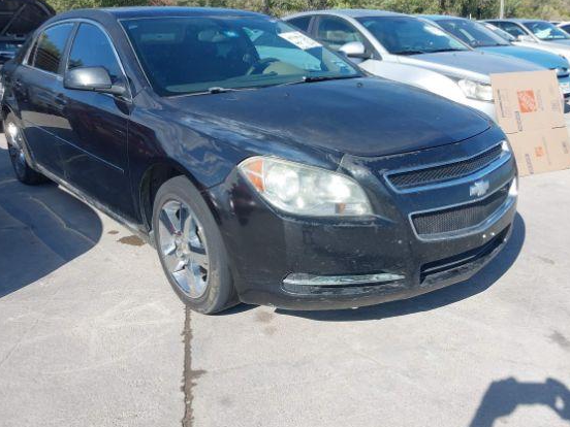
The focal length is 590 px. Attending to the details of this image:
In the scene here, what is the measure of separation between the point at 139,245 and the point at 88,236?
19.4 inches

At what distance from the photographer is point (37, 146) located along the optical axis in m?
5.05

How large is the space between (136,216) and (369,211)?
1.65 meters

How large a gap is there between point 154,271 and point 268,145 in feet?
5.12

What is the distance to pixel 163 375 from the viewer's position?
2814 millimetres

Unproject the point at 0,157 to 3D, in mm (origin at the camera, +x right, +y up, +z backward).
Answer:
(-3497, 692, -7245)

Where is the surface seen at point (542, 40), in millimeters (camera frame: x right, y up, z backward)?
(5869, 3940, -13360)

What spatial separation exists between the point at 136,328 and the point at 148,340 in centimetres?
16

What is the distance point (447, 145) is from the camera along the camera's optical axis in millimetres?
2940

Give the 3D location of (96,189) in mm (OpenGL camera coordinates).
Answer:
(-1303, 168, -4078)

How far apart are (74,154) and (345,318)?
2.33 meters

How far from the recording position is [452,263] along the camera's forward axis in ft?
9.65

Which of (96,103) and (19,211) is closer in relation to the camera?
(96,103)

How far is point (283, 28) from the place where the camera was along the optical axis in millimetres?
4495

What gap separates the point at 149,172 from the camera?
3383 mm

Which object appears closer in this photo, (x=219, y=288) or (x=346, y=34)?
(x=219, y=288)

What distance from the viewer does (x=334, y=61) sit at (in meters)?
4.34

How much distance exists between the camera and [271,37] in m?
4.28

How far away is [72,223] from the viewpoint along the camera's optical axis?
4.87 metres

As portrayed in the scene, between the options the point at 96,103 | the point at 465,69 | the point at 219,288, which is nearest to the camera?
the point at 219,288

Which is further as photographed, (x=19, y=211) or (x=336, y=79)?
(x=19, y=211)

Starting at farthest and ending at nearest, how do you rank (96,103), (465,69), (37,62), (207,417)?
(465,69)
(37,62)
(96,103)
(207,417)

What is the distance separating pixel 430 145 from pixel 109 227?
2.87 m
